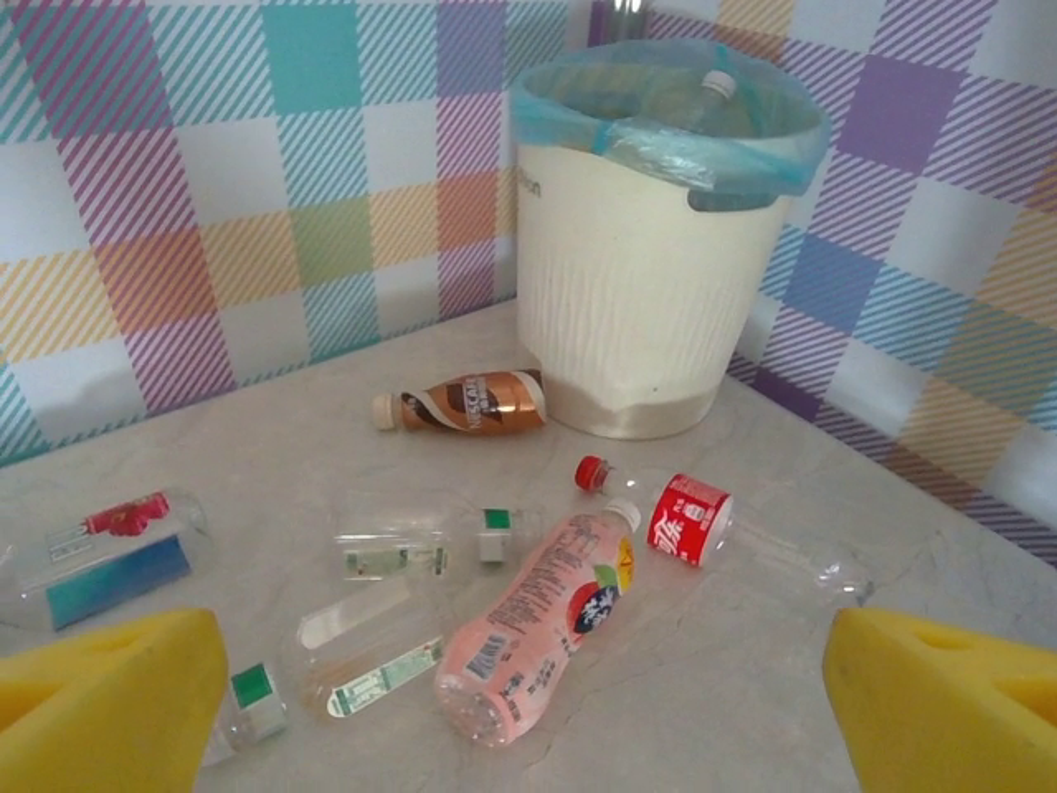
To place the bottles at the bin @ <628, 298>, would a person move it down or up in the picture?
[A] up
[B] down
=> [A] up
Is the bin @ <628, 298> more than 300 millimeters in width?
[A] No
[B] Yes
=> [A] No
